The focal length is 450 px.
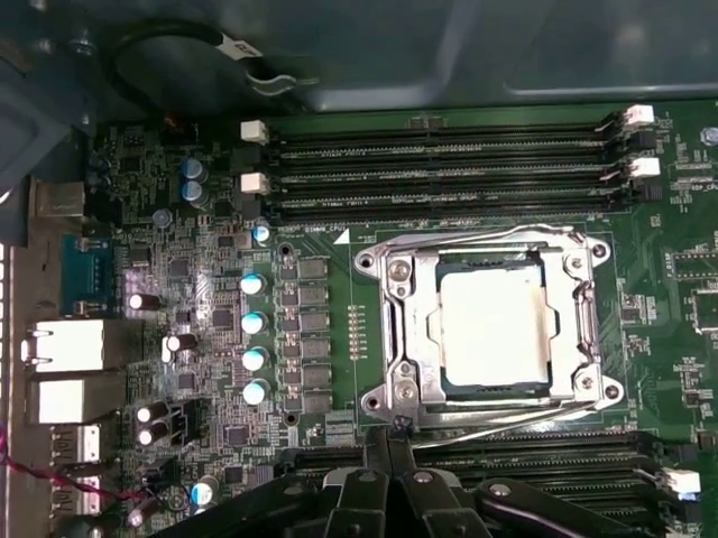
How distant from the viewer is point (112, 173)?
18.4 cm

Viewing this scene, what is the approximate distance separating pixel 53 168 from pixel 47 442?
0.326 feet

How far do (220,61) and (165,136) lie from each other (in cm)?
5.1

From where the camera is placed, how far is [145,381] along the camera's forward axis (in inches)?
6.92

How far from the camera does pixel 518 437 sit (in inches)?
6.76

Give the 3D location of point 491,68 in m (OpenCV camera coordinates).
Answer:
(0.049, -0.076, 0.162)

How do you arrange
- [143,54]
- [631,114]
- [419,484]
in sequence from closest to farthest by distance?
1. [419,484]
2. [143,54]
3. [631,114]

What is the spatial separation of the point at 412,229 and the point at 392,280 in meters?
0.02

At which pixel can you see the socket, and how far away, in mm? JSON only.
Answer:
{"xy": [395, 336], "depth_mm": 174}

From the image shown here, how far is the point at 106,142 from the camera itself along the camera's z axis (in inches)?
7.28

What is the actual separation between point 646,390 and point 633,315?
0.099ft

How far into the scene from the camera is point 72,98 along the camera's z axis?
13.4 cm

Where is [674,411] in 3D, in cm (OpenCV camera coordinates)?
(12.6, 5.5, 17.5)

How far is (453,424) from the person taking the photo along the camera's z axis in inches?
6.80

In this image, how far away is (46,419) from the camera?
5.76 inches

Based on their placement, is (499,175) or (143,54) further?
(499,175)

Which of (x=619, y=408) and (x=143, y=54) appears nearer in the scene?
(x=143, y=54)

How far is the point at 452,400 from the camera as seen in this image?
17.0 centimetres

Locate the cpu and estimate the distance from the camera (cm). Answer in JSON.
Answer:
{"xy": [494, 332], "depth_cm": 17.0}
